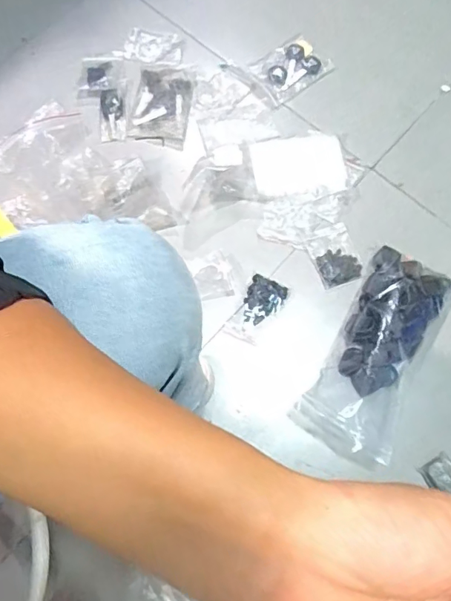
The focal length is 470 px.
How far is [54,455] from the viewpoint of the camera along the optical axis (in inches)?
6.29

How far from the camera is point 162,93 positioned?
2.546 feet

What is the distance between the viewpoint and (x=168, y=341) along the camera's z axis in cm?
23.3

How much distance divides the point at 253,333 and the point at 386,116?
427 mm

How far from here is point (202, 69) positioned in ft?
2.604

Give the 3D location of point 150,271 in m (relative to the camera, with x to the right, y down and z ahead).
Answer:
(-0.037, -0.015, 0.235)

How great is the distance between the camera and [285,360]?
66.9 cm

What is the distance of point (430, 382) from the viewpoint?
2.137 feet

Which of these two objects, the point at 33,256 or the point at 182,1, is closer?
the point at 33,256

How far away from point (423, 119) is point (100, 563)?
2.662ft

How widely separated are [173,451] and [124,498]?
0.072ft

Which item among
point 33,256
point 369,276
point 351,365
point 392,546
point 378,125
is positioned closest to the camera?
point 392,546

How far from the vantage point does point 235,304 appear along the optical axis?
2.248 ft

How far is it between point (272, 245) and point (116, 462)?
1.899 feet

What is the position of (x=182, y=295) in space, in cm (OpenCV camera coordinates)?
(-2.2, -0.3, 24.6)

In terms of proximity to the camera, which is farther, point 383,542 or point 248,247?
point 248,247

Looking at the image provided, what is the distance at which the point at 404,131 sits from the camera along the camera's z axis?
2.524 feet

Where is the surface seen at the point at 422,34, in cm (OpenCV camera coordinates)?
(34.7, -46.9, 83.2)

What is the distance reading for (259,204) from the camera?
73.0cm

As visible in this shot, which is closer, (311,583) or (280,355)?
(311,583)

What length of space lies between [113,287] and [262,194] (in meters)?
0.553

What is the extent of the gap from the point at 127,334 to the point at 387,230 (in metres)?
0.586

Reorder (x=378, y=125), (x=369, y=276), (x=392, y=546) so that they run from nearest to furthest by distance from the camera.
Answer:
(x=392, y=546) → (x=369, y=276) → (x=378, y=125)
